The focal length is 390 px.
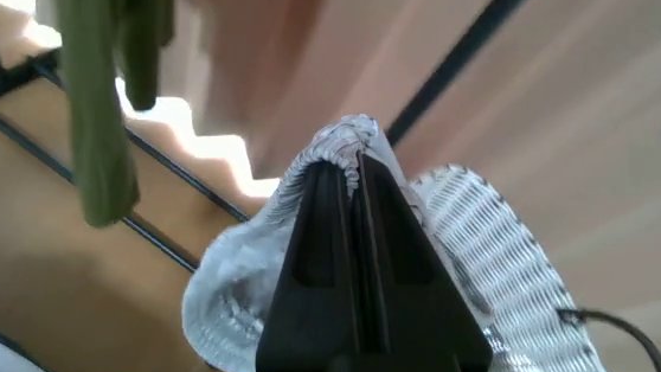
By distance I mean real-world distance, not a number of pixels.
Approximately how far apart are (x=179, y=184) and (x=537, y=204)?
658 mm

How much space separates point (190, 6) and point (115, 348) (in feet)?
1.927

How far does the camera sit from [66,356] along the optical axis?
22.86 inches

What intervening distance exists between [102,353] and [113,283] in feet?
0.363

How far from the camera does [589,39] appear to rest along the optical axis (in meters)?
0.451

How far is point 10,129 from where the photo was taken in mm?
689

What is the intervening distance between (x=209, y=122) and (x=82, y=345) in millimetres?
490

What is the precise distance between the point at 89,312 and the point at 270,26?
1.826 ft

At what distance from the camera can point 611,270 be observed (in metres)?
0.645

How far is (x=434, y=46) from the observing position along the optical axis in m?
0.535

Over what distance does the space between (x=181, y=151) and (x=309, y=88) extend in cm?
33.3

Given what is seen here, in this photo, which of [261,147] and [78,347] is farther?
[261,147]

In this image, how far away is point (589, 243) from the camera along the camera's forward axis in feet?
2.099

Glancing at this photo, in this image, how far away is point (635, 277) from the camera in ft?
2.089

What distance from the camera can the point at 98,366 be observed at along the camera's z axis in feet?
1.949

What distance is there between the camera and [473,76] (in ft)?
1.782

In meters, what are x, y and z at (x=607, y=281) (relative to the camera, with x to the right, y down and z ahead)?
(0.470, 0.162, 0.662)

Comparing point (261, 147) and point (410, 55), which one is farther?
point (261, 147)

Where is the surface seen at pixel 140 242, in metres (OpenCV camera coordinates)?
(-0.348, 0.103, 0.693)

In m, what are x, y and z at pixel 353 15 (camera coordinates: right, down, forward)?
(0.034, -0.248, 0.558)
